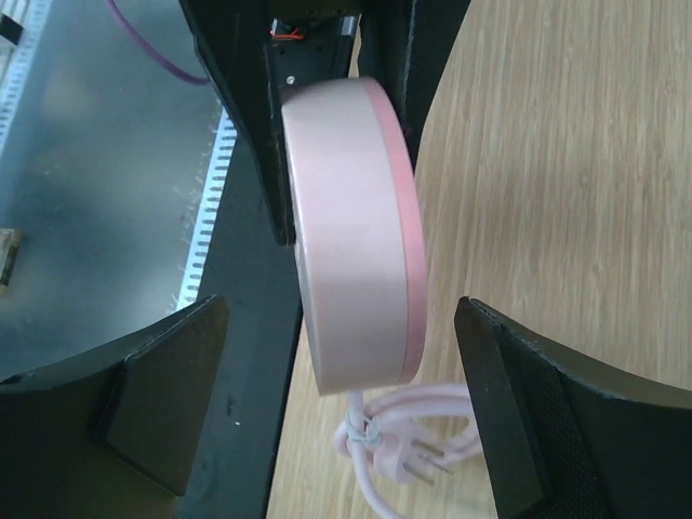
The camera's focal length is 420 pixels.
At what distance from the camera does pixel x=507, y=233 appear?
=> Somewhere near 318 millimetres.
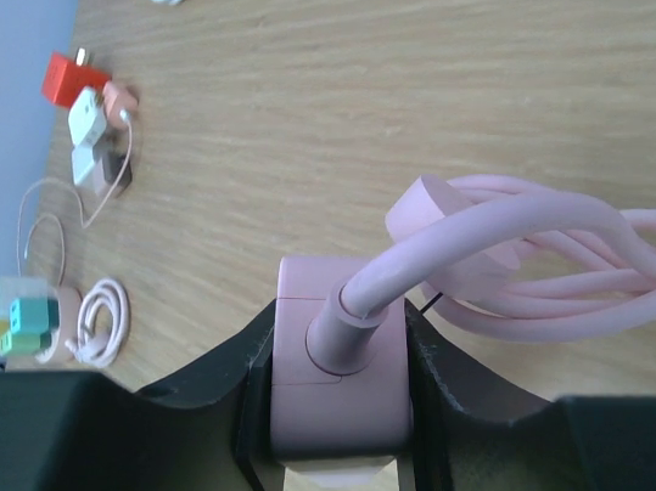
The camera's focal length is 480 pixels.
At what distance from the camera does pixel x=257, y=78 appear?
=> Somewhere near 445 millimetres.
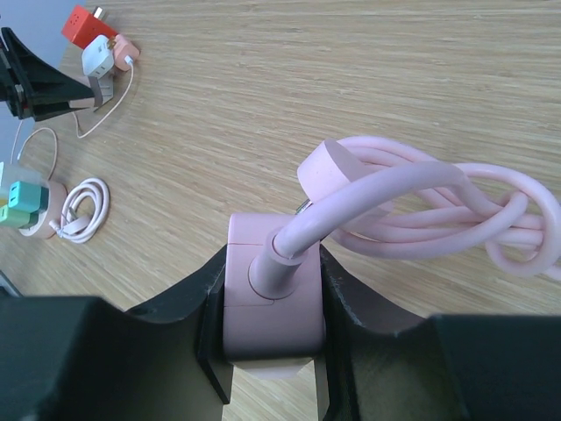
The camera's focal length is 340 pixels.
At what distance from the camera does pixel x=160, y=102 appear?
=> Somewhere near 505 millimetres.
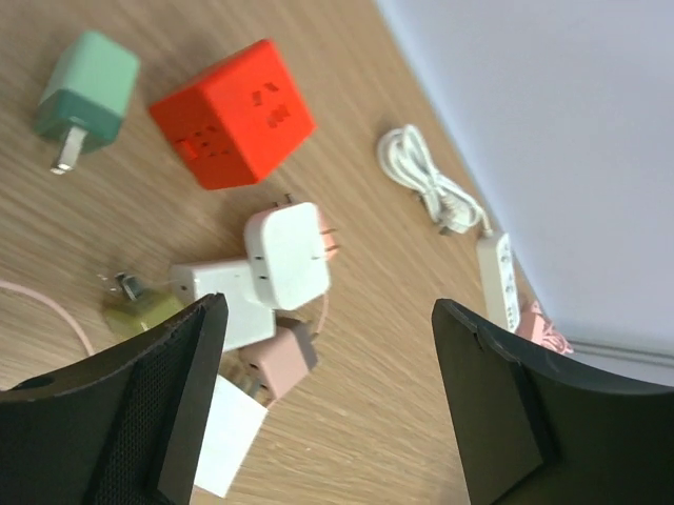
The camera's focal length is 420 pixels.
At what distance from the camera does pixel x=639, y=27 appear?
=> Somewhere near 351 millimetres.
